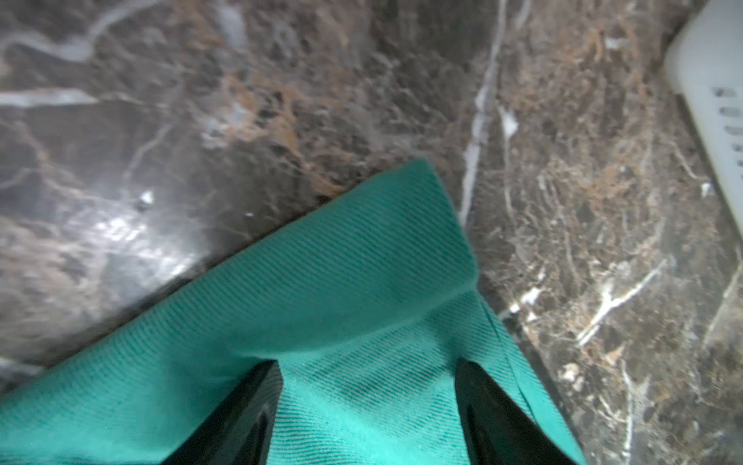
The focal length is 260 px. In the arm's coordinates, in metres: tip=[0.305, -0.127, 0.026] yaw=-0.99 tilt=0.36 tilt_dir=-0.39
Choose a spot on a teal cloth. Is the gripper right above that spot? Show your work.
Teal cloth: at (370, 383)
Going straight down, the gripper lands at: (364, 369)
Error right in the image ~ 0.002 m
Error up in the image ~ -0.006 m
Image right, in the arm's axes = (cos(yaw), sin(yaw)) = (cos(-0.99), sin(-0.99)) = (0.549, -0.836)
Image up, in the arm's axes = (-sin(yaw), cos(yaw)) = (0.836, 0.549)
Move = error right * image right + error up * image up = 0.002 * (0.549, -0.836) + (-0.006) * (0.836, 0.549) = (-0.004, -0.005) m
Target = tip + move = (0.305, -0.127) + (-0.004, -0.005) = (0.301, -0.132) m
Length of the move = sqrt((-0.004)**2 + (-0.005)**2) = 0.006 m
Lined up (within 0.02 m)? 0.006 < 0.02, so yes
